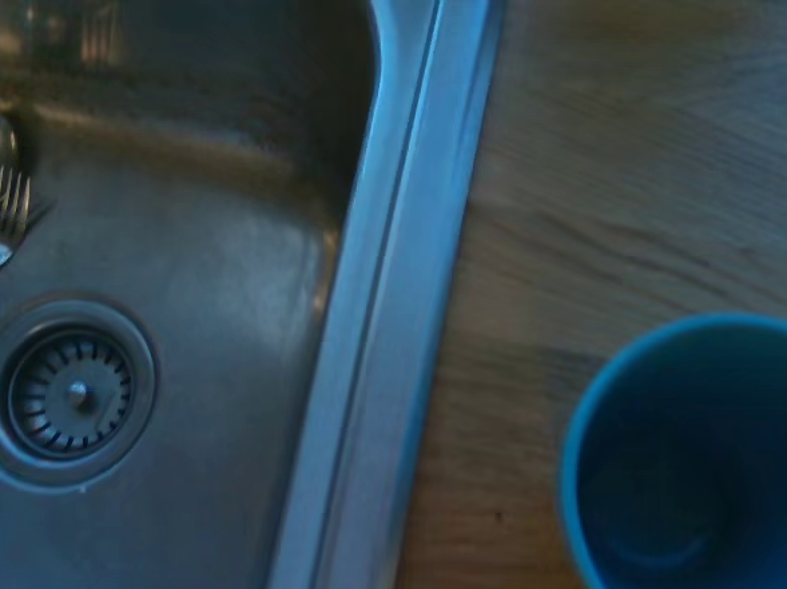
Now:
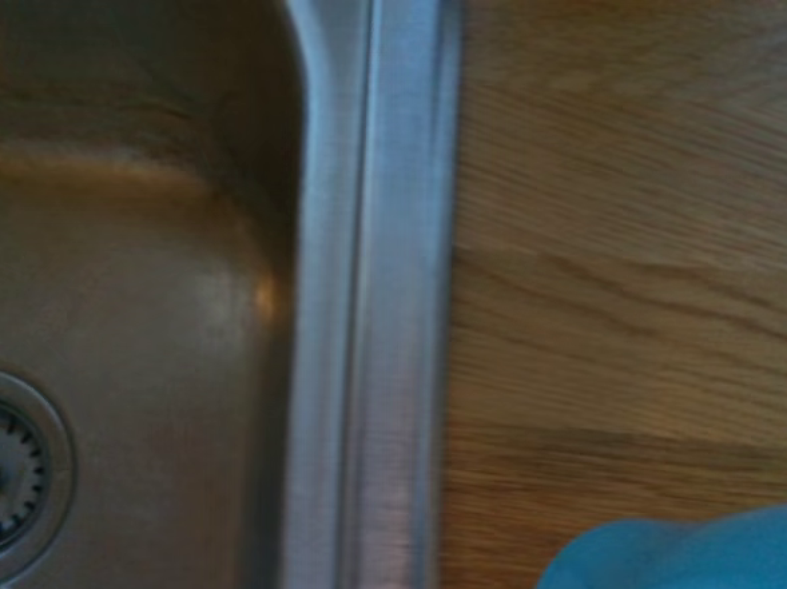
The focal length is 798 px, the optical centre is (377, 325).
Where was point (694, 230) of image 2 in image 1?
[658, 204]
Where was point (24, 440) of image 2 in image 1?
[117, 370]
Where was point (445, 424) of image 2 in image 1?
[444, 329]
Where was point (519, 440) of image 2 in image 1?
[499, 347]
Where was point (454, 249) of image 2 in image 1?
[468, 200]
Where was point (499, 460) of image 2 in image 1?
[481, 360]
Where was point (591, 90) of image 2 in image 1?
[589, 91]
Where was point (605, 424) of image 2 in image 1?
[569, 343]
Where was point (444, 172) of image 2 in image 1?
[465, 140]
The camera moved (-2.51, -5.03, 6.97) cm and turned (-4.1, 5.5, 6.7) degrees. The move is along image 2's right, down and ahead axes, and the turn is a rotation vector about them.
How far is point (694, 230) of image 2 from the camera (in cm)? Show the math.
Match in image 1: (658, 204)
Lens distortion: small
Without the rotation = (658, 204) rotated by (4.1, -5.5, -6.7) degrees = (559, 122)
Shift in x = 559 - 694 = -135 px
Pixels from centre = 559 - 377 = 182 px
Depth = (focal length * move right - pixels from centre * move ahead) / shift = (798 * (-2.51) - 182 * 6.97) / (-135) = (-2002.98 - 1268.54) / (-135) = -3271.52 / (-135) = 24.2 cm
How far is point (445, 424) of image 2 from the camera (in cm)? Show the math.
Match in image 1: (444, 329)
Lens distortion: small
Without the rotation = (444, 329) rotated by (4.1, -5.5, -6.7) degrees = (364, 269)
Shift in y = 269 - 424 = -155 px
Pixels from centre = 269 - 325 = -56 px
Depth = (focal length * move down - pixels from centre * move ahead) / shift = (798 * (-5.03) - (-56) * 6.97) / (-155) = (-4013.94 - (-390.32)) / (-155) = -3623.62 / (-155) = 23.4 cm
